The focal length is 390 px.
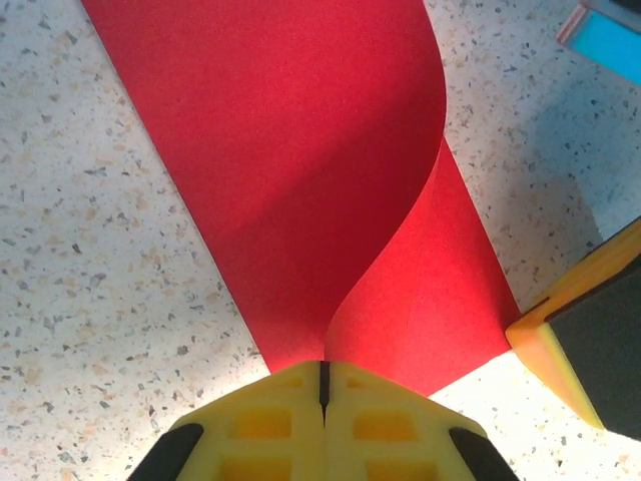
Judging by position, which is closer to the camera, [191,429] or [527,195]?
[191,429]

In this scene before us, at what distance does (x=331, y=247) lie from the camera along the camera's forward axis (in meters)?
0.140

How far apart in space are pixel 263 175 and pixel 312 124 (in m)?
0.025

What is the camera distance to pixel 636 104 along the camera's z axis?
0.515 ft

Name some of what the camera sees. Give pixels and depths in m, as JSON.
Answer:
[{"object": "table", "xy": [81, 252], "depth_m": 0.128}]

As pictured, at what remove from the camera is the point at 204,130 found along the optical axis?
0.132 meters

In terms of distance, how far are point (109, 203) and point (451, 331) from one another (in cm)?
13.0

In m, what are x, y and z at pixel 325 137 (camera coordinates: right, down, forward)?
(0.002, -0.036, 0.138)

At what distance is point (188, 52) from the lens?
0.429ft

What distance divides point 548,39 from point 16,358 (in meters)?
0.223

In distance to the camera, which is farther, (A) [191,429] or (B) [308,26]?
(B) [308,26]

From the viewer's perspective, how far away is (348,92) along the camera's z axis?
13.9 centimetres

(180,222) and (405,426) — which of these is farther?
(180,222)

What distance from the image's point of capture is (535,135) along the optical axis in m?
0.151

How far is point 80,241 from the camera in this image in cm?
12.8

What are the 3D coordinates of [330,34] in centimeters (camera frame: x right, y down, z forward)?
(0.3, -7.3, 13.8)

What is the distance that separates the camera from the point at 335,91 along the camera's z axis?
13.9 cm

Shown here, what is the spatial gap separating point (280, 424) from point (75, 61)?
0.129 meters
